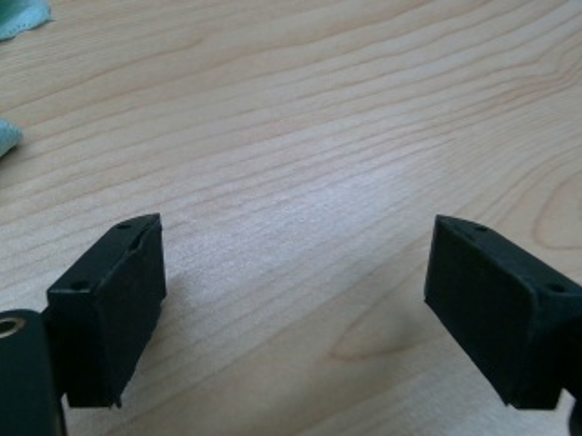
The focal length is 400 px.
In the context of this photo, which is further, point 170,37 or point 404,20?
point 404,20

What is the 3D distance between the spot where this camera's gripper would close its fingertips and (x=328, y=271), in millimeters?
13

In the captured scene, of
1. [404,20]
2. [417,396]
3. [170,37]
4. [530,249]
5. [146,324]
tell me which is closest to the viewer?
[146,324]

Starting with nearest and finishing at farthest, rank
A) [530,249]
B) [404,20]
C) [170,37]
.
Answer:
[530,249] < [170,37] < [404,20]

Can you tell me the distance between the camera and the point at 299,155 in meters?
0.135

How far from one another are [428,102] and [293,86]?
0.052 meters

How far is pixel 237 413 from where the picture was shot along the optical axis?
0.093 meters

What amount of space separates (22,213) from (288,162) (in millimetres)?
83

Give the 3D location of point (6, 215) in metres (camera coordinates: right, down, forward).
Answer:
(-0.084, -0.001, 0.110)

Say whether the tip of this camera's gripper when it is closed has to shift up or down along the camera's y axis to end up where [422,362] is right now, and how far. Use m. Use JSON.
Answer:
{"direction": "down", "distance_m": 0.030}

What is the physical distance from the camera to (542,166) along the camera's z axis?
14.6 centimetres

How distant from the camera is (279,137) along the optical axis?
0.451 feet

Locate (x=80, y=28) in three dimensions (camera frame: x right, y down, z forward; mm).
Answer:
(-86, -78, 153)

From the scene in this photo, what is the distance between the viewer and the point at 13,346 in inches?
2.12

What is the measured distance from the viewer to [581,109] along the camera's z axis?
163 millimetres

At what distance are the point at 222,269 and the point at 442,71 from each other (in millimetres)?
122

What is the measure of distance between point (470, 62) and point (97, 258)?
16.5 cm

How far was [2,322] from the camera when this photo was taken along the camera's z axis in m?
0.058

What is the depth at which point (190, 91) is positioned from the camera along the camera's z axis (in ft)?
0.469

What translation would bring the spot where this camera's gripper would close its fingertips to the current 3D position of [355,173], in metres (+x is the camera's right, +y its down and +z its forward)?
(0.021, -0.022, 0.020)

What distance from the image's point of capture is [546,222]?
0.438ft

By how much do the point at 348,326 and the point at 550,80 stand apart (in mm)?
139

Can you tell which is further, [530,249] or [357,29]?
[357,29]

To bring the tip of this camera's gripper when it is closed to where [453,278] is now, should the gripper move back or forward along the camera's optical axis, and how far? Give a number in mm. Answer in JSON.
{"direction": "back", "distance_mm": 27}

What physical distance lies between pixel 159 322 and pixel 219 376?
0.021 meters

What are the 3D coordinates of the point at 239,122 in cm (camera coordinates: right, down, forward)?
(-1.9, -3.4, 13.9)

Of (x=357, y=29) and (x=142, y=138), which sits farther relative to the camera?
(x=357, y=29)
